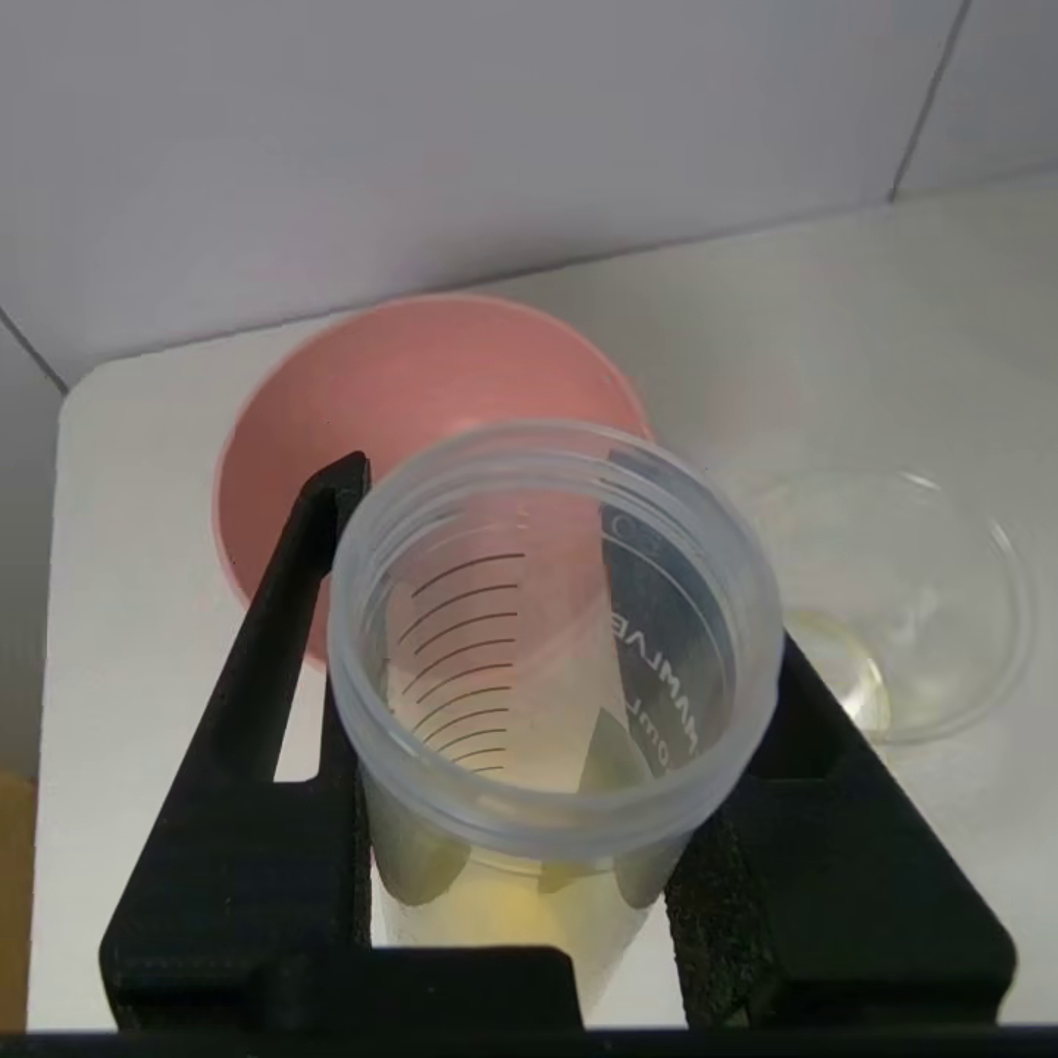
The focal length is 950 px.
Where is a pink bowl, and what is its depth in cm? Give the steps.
Pixel: (440, 365)
Endpoints: (217, 493), (588, 341)
Size in pixels = sqrt((588 - 217)^2 + (493 - 341)^2) = 401 px
Actual size ≈ 14.0 cm
Depth = focal length * actual size / size in pixels = 950 * 14.0 / 401 = 33.2 cm
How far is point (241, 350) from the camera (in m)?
0.45
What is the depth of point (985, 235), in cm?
41.1
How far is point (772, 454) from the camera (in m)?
0.38
